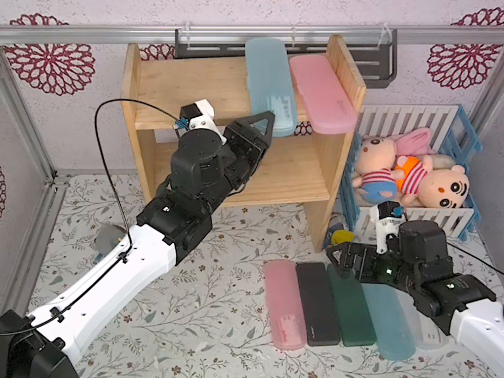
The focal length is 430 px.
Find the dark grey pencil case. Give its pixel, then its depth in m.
(321, 310), 0.943 m
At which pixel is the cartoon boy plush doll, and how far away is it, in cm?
(418, 182), 105.5 cm
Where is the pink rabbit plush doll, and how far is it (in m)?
(376, 180), 1.059 m
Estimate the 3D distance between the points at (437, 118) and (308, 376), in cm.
74.6
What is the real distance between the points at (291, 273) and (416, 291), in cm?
41.4
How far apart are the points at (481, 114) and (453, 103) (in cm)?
7.4
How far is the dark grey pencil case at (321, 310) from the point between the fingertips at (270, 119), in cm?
46.2
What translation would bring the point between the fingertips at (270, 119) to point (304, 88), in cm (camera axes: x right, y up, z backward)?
6.4, 6.6, -5.0
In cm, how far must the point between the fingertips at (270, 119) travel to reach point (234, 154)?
11.8
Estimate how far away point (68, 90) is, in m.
1.074
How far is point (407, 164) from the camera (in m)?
1.071
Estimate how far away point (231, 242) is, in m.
1.088
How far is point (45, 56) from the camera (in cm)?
100.6
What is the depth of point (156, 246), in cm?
52.8
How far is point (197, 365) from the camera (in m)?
0.884
